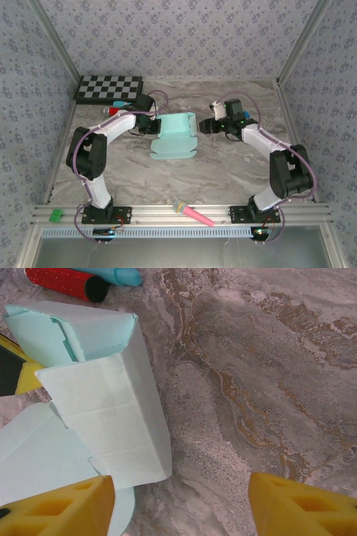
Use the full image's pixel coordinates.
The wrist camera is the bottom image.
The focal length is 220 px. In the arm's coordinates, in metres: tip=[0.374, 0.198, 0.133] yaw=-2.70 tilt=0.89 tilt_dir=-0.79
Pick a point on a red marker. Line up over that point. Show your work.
Red marker: at (61, 282)
Going straight down, the gripper lands at: (230, 486)
Offset right in the image ~ -0.234 m
Offset up in the image ~ 0.314 m
Image right, in the arm's axes = (cos(yaw), sin(yaw)) = (cos(-2.70), sin(-2.70)) = (-0.904, -0.427)
Image up, in the arm's axes = (-sin(yaw), cos(yaw)) = (0.427, -0.904)
Move = offset right * image right + offset up * image up = -0.234 * (-0.904, -0.427) + 0.314 * (0.427, -0.904) = (0.346, -0.184) m
New position = tip + move = (0.374, 0.198) + (0.346, -0.184) = (0.720, 0.014) m
Length of the move = sqrt(0.346**2 + (-0.184)**2) = 0.392 m
Lined up before the move (within 0.02 m)? 0.392 >= 0.02, so no
